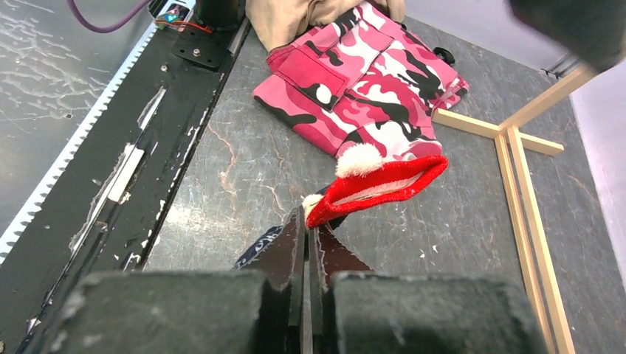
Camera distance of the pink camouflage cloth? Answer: 19.7 inches
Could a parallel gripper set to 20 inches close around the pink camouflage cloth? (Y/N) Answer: Y
